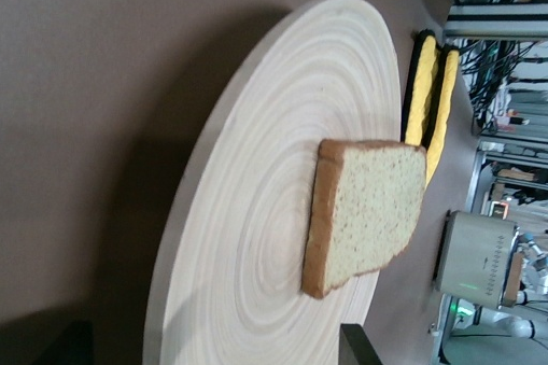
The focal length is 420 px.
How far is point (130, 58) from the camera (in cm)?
14.9
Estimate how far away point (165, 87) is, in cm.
17.0
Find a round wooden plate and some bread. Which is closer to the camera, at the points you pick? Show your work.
Round wooden plate: at (241, 347), depth: about 23.3 cm
Bread: at (367, 195), depth: about 31.4 cm
Compare the depths: 23.3 < 31.4
Answer: round wooden plate
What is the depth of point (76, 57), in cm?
13.1
